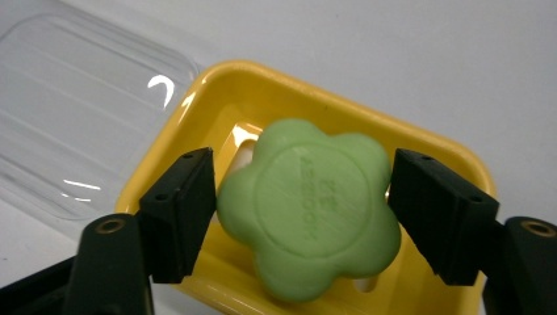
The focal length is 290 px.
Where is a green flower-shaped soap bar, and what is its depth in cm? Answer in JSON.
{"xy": [309, 223], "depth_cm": 9.2}
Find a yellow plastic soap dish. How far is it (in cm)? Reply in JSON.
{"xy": [422, 139], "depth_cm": 11.6}
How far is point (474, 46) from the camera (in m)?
0.180
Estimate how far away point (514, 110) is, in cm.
16.4
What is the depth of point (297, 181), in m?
0.096
